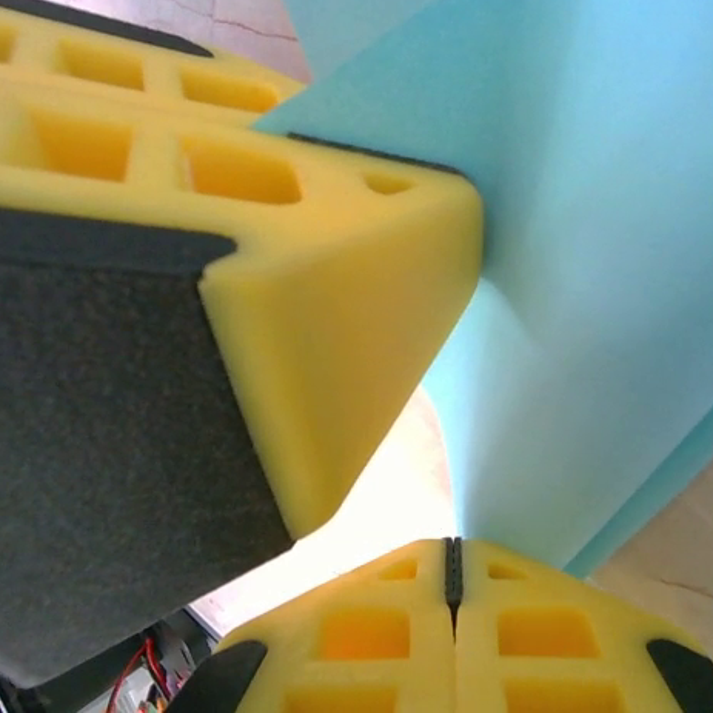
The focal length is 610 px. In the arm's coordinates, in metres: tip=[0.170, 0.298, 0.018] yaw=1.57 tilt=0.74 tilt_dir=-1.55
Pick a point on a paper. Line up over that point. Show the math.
Paper: at (684, 147)
Going straight down, the gripper lands at: (489, 543)
Gap right in the picture ≈ 0.022 m
Gap up in the picture ≈ 0.064 m
Picture right, in the arm's axes = (cos(yaw), sin(yaw)) = (cos(1.57), sin(1.57)) = (0.001, 1.000)
Picture up, in the arm's axes = (-sin(yaw), cos(yaw)) = (-1.000, 0.001)
Move = gap right · picture right + gap up · picture up = 0.022 · (0.001, 1.000) + 0.064 · (-1.000, 0.001) = (-0.064, 0.022) m
Target = tip + move = (0.170, 0.298) + (-0.064, 0.022) = (0.106, 0.320) m
Length of the move = √((-0.064)² + 0.022²) = 0.068 m
Lined up to begin with (within 0.02 m)? 0.068 ≥ 0.02, so no
